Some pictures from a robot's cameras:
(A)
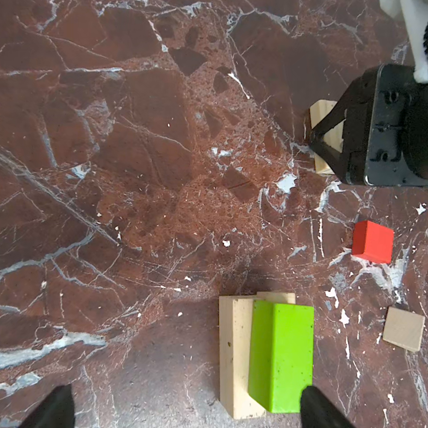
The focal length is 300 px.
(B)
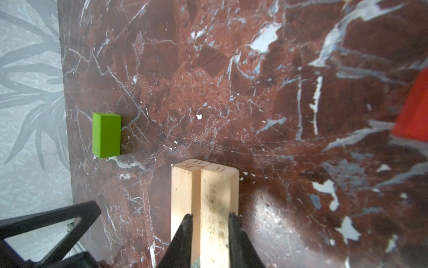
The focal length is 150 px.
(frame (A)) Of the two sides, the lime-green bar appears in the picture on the right.
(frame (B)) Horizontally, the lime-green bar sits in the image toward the left.
